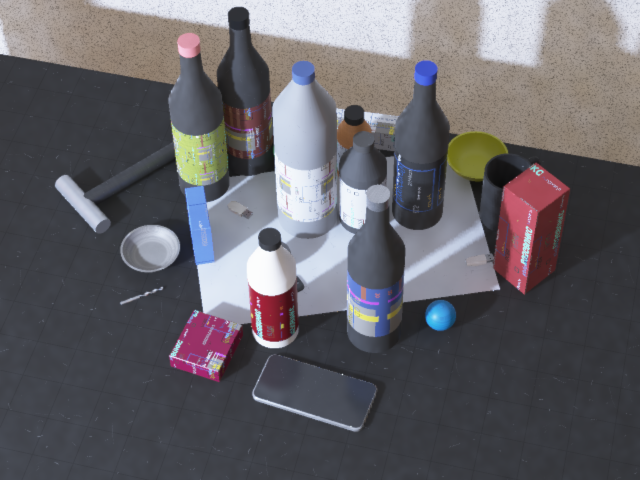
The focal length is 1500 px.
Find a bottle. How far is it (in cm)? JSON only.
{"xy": [375, 278], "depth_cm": 194.9}
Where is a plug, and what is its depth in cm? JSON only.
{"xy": [239, 209], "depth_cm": 223.7}
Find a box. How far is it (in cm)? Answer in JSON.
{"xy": [199, 225], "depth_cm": 212.3}
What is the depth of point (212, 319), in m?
2.092
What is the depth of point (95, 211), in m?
2.213
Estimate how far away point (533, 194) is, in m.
2.017
